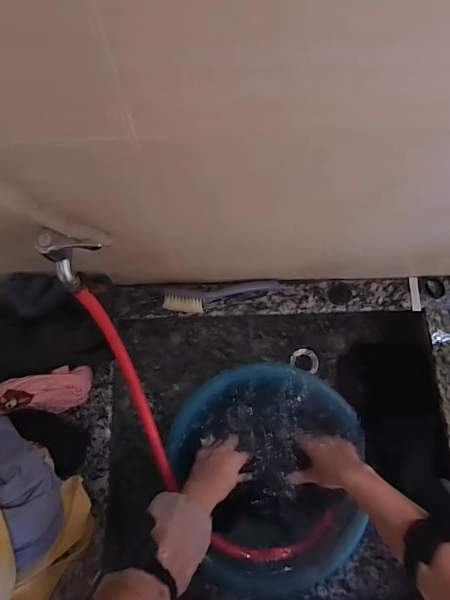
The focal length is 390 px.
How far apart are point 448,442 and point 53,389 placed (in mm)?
623

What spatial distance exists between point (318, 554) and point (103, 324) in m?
0.550

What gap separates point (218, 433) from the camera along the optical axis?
26.95 inches

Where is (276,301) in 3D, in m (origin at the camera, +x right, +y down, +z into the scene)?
(0.091, 0.003, 0.687)

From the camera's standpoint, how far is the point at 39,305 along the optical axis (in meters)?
0.591

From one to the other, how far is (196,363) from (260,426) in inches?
7.89

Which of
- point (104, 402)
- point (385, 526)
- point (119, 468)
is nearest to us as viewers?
point (385, 526)

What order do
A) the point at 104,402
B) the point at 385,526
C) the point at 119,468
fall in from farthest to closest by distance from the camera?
the point at 119,468
the point at 104,402
the point at 385,526

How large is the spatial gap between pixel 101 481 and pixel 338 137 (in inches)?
26.27

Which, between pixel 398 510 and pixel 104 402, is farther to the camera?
pixel 104 402

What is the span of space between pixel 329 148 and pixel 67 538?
0.691 meters

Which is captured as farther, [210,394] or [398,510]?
[210,394]

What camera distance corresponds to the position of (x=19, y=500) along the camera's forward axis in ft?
1.478

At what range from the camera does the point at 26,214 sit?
1.061 ft

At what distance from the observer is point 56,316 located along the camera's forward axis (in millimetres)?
603

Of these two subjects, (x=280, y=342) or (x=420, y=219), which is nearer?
(x=420, y=219)

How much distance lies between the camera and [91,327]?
23.09 inches

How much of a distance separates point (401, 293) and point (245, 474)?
0.419 metres

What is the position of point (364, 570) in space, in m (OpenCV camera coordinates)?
(0.257, 0.500, 0.732)

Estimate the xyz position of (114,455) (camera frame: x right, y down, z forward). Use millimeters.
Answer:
(-219, 306, 773)

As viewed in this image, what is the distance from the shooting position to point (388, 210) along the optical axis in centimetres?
66.8

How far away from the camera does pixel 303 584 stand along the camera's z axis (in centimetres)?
70.1

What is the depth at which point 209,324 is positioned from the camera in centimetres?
83.5
